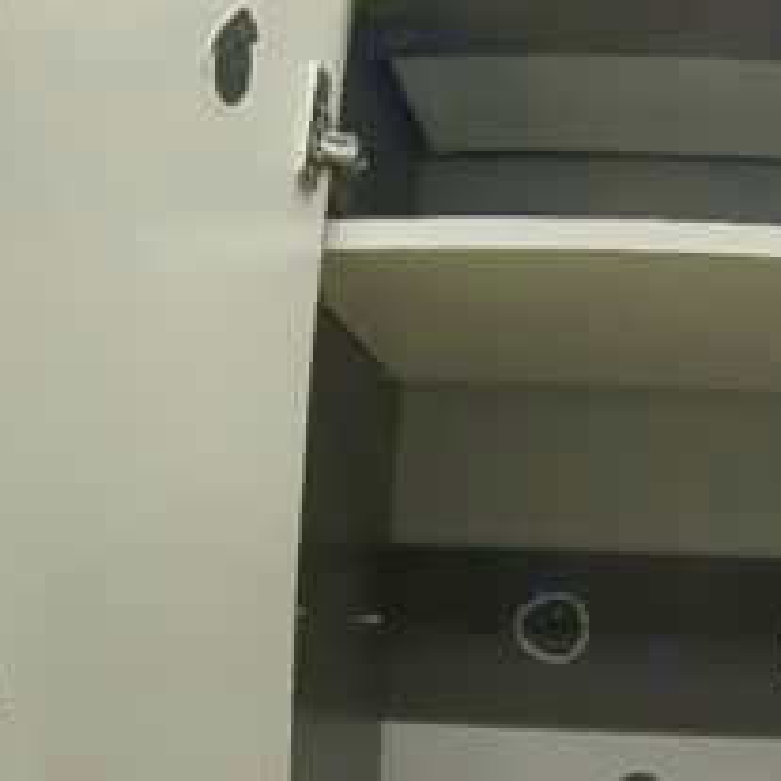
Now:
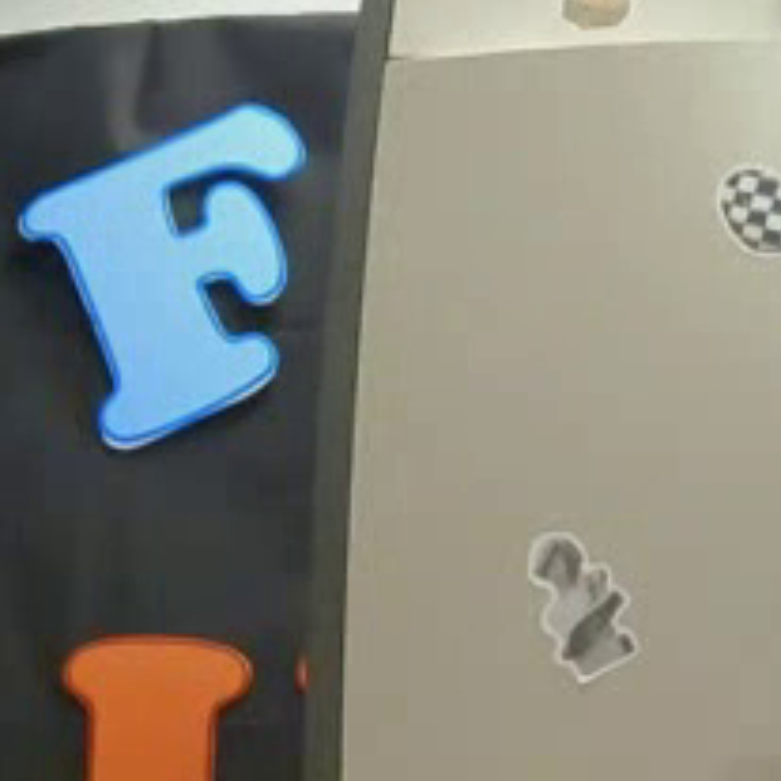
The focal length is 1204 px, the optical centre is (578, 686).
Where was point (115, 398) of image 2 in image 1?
hidden
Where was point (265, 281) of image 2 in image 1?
hidden
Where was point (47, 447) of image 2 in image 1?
hidden
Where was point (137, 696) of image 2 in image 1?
hidden
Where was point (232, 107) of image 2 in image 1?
hidden
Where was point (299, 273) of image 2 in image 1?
hidden
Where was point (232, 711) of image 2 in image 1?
hidden
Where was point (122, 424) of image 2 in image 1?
hidden
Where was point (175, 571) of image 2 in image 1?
hidden
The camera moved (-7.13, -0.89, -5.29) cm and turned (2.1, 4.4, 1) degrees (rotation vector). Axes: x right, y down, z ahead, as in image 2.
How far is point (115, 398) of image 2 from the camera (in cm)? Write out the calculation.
Same point in image 1: hidden, so can't triangulate
Depth by eye ~ 103.9 cm
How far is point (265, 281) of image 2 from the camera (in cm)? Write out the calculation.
Same point in image 1: hidden, so can't triangulate
Depth by eye ~ 105.1 cm
